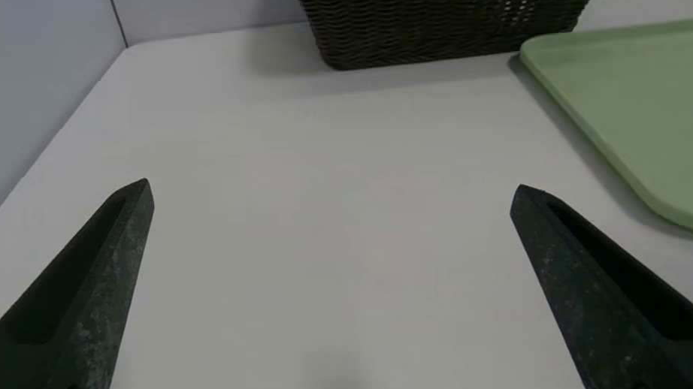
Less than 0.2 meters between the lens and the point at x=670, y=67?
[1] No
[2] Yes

[1]

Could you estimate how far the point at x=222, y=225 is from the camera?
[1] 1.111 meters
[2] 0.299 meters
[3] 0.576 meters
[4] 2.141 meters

[2]

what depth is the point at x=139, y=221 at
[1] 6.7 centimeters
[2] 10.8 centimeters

[2]

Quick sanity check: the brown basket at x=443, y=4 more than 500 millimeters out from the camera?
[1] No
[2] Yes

[1]

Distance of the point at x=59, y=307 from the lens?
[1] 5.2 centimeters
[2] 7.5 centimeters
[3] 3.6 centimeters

[2]

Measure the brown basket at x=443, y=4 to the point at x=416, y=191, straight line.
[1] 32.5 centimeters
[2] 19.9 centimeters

[2]

